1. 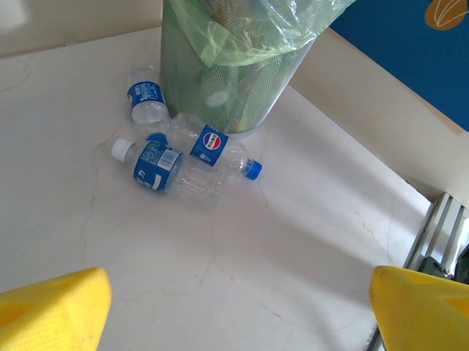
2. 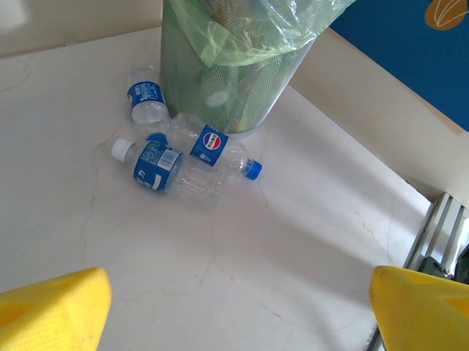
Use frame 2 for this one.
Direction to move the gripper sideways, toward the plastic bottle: left.
